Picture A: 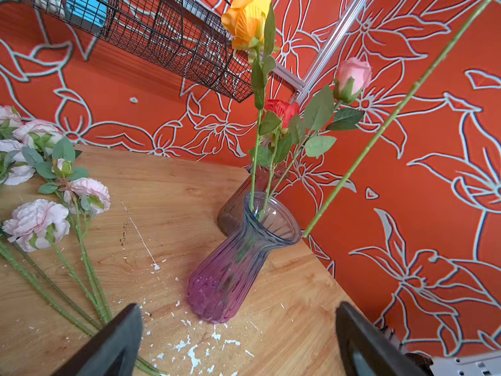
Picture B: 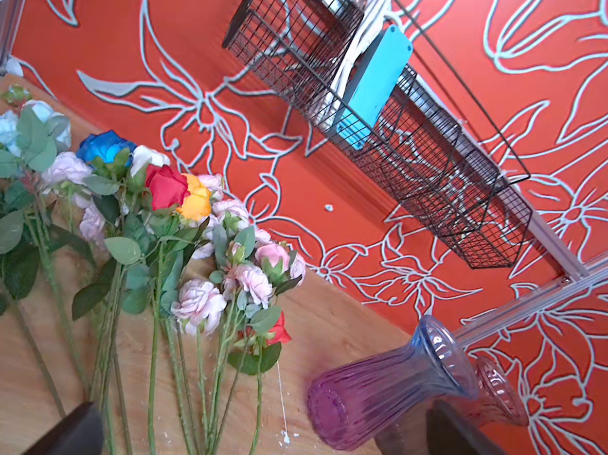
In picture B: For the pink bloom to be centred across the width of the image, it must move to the right.
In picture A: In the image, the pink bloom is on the left.
